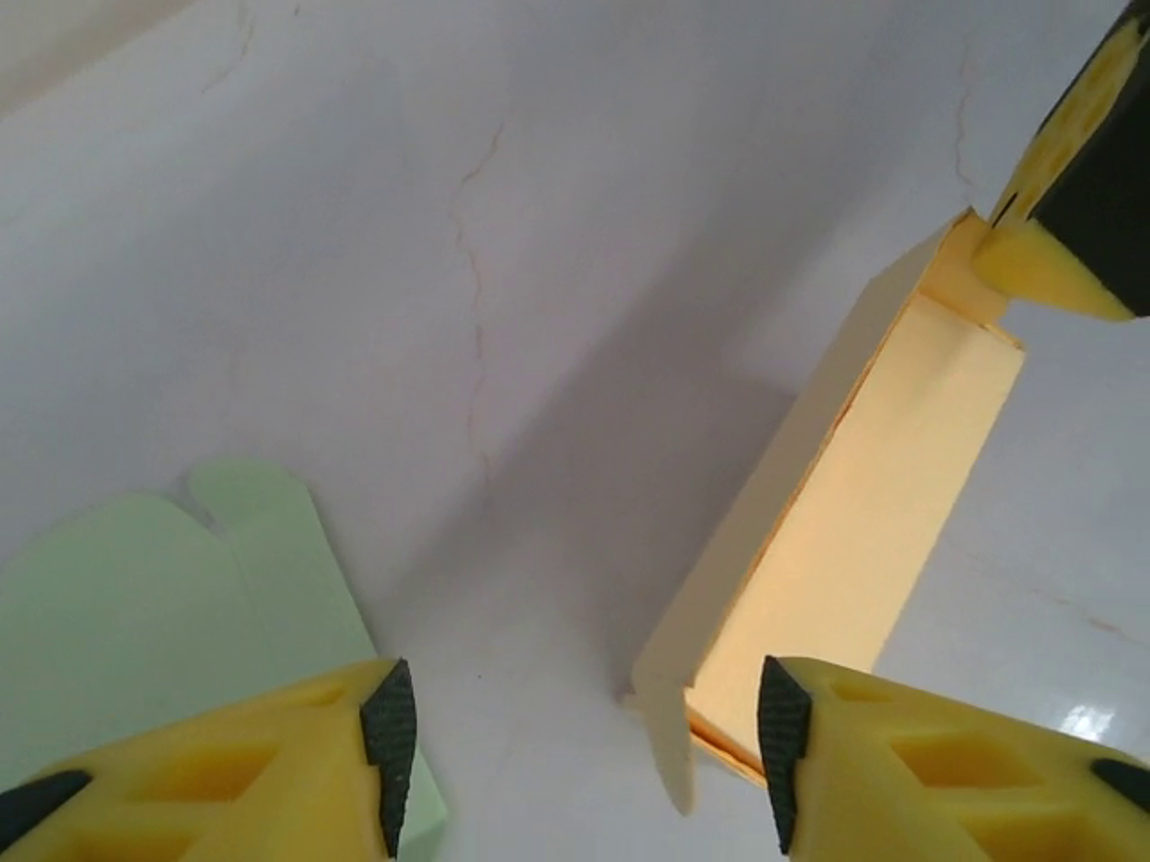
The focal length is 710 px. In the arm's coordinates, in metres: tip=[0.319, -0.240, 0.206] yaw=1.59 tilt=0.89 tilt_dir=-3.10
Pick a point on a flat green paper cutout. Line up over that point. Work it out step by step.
Flat green paper cutout: pixel (164, 609)
Spot straight below the gripper: (607, 740)
Gap right in the image ≈ -0.180 m
Gap up in the image ≈ 0.050 m
Image right, in the arm's axes = (cos(yaw), sin(yaw)) = (cos(1.59), sin(1.59)) = (-0.019, 1.000)
Image up, in the arm's axes = (-sin(yaw), cos(yaw)) = (-1.000, -0.019)
Move = gap right × image right + gap up × image up = -0.180 × (-0.019, 1.000) + 0.050 × (-1.000, -0.019) = (-0.047, -0.181) m
New position = tip + move = (0.319, -0.240) + (-0.047, -0.181) = (0.272, -0.421) m
Distance to move = √((-0.047)² + (-0.181)²) = 0.187 m
Lined up before moving (within 0.02 m)? 0.187 ≥ 0.02, so no
